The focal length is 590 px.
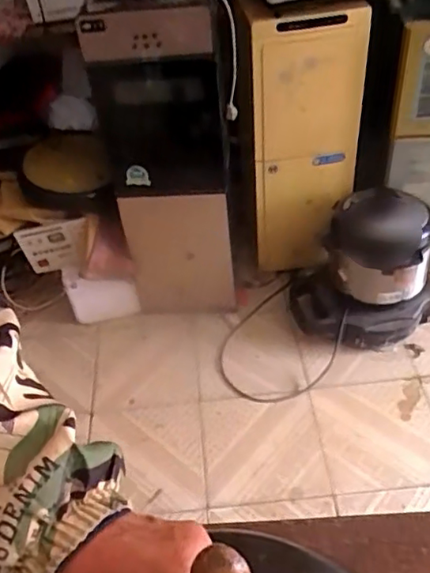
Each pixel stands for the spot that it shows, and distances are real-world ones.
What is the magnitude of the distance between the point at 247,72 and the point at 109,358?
92.4 cm

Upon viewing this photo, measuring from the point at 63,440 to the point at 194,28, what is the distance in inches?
41.12

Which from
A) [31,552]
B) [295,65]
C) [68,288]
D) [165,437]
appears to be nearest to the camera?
[31,552]

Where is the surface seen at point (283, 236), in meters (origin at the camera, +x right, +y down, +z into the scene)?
(0.213, -0.156, 1.839)

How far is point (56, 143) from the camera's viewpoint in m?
1.70

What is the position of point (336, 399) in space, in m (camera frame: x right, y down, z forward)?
(0.332, 0.309, 1.631)

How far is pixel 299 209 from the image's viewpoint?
172.3cm

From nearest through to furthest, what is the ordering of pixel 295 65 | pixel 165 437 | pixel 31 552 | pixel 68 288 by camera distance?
pixel 31 552, pixel 295 65, pixel 165 437, pixel 68 288

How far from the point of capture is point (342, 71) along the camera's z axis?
1447 mm

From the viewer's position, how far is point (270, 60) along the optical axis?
4.669 ft

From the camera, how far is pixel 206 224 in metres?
1.62

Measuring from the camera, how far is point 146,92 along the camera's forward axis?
136.2 cm

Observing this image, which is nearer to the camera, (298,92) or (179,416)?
(298,92)

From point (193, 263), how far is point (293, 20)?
0.74 meters

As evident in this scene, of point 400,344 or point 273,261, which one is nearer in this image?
point 400,344

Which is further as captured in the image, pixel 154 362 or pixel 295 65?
pixel 154 362

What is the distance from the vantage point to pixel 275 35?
1.37 metres

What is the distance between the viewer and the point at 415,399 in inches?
63.13

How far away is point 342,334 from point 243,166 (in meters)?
0.68

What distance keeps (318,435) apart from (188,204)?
0.70 meters

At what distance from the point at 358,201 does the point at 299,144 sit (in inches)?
8.80

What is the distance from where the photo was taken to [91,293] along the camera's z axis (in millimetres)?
1834

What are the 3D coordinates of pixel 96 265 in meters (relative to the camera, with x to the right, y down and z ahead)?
(-0.366, -0.063, 1.788)
